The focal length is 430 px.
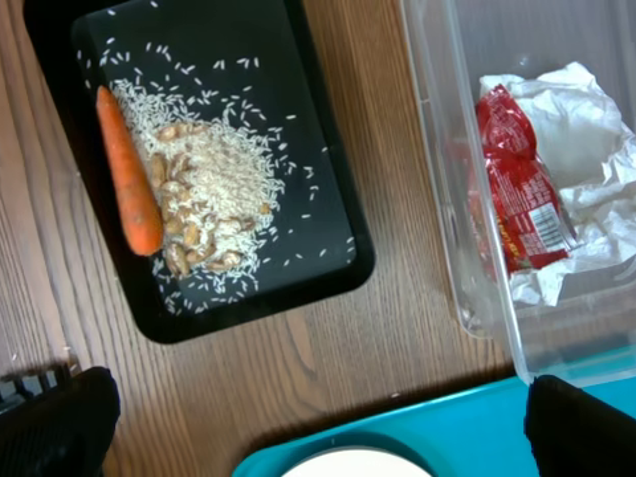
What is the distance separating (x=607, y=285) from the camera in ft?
1.186

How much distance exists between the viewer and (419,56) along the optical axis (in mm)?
339

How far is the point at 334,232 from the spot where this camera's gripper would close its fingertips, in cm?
26.5

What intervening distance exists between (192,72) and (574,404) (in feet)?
1.107

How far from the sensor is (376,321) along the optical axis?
36.6cm

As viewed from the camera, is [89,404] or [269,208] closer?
[89,404]

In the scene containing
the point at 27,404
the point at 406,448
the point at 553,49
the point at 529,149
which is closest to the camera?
the point at 27,404

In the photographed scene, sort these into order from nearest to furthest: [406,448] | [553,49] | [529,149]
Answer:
1. [529,149]
2. [553,49]
3. [406,448]

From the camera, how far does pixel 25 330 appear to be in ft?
1.181

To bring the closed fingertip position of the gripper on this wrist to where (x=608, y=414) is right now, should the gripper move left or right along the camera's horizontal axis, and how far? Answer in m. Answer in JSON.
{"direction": "right", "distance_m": 0.049}

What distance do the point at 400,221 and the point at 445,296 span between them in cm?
7.5

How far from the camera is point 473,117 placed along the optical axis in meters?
0.253

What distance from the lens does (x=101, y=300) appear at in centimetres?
35.9

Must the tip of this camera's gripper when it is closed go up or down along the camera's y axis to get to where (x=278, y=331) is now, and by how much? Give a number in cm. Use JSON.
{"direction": "down", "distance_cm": 4.5}

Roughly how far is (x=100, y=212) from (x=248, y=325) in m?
0.145

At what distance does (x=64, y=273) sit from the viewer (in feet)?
1.165

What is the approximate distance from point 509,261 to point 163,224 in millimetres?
261

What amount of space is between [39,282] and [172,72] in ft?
0.671

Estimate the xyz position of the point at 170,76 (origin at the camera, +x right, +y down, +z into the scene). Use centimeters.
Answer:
(-11.5, -12.7, 33.6)

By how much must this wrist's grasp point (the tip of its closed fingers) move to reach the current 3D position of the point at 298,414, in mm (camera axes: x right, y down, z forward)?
(-17, 119, 280)

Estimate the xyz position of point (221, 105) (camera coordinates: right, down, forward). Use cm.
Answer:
(-7.6, -10.5, 34.0)

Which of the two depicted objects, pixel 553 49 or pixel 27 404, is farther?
pixel 553 49

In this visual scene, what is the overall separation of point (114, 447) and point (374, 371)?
0.775 ft

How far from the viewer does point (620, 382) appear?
380 millimetres

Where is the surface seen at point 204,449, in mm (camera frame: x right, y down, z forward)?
(-100, 186, 377)

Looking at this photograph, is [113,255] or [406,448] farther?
[406,448]

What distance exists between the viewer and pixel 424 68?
33.9 centimetres
